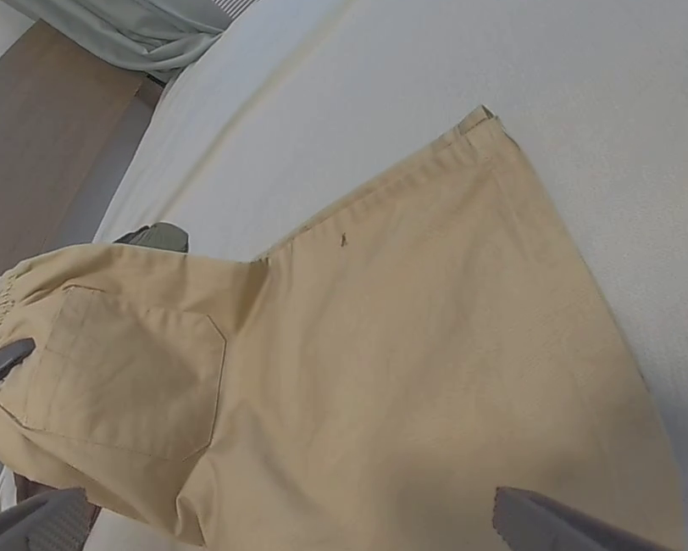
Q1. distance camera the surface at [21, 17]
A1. The surface at [21, 17] sits about 98.7 centimeters away.

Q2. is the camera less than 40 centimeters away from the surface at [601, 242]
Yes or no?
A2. yes

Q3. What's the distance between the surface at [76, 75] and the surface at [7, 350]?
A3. It's about 115.3 centimeters.

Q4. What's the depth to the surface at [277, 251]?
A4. 36.5 centimeters.

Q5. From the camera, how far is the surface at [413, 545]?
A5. Looks like 17.8 centimeters.

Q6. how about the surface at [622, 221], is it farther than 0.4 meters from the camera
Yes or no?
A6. no

